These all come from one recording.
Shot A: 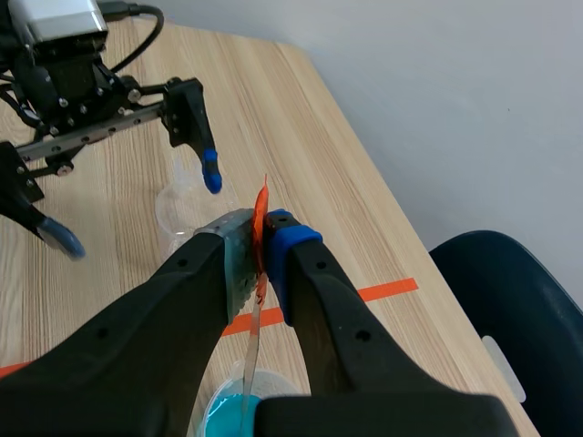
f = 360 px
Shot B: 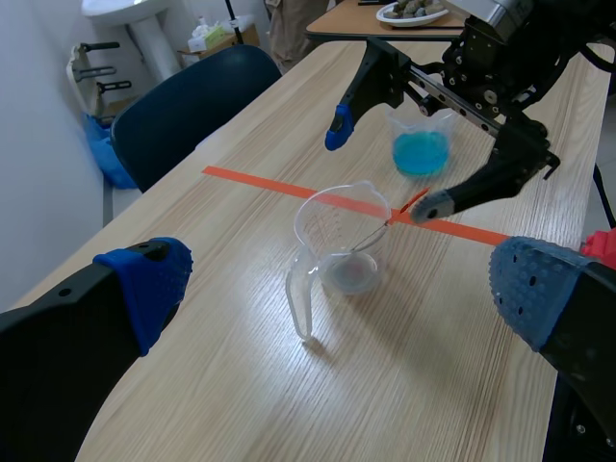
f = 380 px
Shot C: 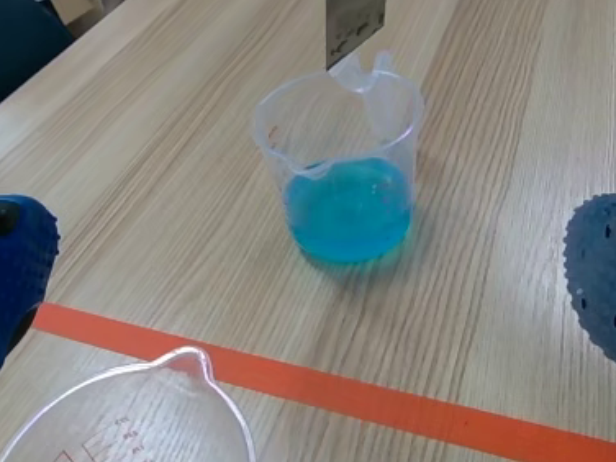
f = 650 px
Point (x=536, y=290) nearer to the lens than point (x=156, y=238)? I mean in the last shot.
yes
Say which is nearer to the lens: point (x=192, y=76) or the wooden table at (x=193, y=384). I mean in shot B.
the wooden table at (x=193, y=384)
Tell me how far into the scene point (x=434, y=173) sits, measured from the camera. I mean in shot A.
1.046 metres
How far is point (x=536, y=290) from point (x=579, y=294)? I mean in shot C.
0.265 metres
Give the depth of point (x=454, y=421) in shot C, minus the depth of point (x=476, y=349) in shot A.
-0.224 metres
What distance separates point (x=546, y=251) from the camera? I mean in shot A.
1.155 metres
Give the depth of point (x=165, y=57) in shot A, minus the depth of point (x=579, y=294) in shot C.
0.573 metres
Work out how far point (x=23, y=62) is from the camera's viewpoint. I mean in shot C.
0.669 metres
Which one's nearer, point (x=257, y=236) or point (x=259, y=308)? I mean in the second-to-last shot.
point (x=259, y=308)
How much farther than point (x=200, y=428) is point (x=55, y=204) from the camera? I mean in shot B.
0.961 metres
